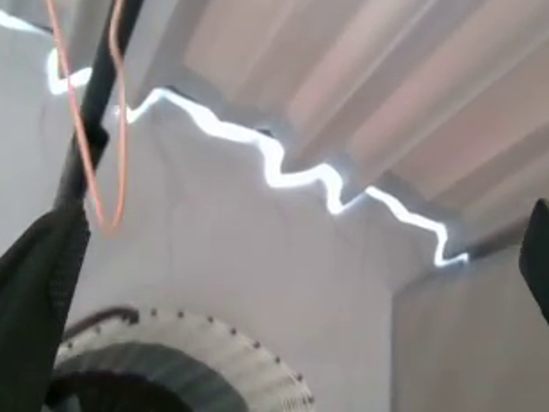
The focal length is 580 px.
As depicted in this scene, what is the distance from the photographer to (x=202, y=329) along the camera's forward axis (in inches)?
31.39

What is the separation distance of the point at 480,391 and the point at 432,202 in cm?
59.4

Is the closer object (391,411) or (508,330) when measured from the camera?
(508,330)

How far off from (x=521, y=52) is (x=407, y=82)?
0.252 m

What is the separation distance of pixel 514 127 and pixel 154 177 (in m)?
0.860

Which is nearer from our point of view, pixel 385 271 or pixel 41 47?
pixel 41 47

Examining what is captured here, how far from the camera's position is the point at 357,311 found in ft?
4.903

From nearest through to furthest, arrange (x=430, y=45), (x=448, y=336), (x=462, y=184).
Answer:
(x=430, y=45) < (x=448, y=336) < (x=462, y=184)

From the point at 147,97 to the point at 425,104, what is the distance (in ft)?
2.167

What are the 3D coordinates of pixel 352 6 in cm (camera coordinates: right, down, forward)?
(15.7, -40.6, 119.6)

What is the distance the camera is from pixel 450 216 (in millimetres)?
1690

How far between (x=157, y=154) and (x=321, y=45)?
0.470 metres

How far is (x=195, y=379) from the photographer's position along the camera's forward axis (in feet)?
3.094

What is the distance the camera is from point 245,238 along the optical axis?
4.692ft

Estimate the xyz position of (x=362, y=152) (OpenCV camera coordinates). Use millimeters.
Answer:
(229, -139, 1525)

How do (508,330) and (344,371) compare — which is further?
(344,371)

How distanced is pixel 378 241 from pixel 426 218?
19.0cm

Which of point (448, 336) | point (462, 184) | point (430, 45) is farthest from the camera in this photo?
point (462, 184)

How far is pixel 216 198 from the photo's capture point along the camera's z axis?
144.4cm

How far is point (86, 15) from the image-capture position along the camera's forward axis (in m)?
1.247

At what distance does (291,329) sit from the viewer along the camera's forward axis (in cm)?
137.9

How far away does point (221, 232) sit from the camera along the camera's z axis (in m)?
1.407

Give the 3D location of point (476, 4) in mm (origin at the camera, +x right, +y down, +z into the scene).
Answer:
(382, -381, 1113)
